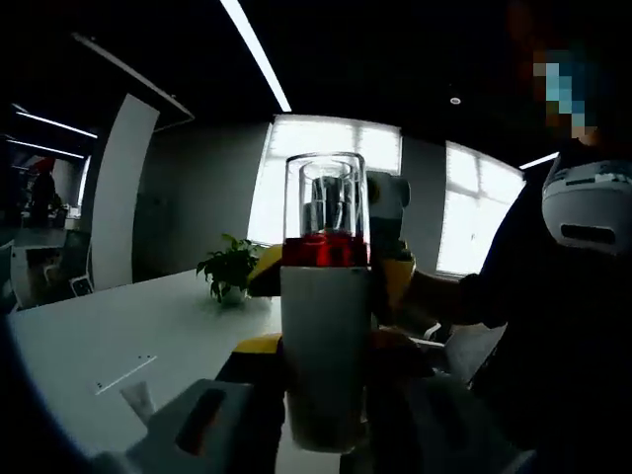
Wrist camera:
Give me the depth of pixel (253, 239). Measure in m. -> 2.60 metres
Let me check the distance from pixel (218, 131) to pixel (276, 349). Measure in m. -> 3.28 metres
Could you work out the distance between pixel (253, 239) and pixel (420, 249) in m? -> 2.10 metres
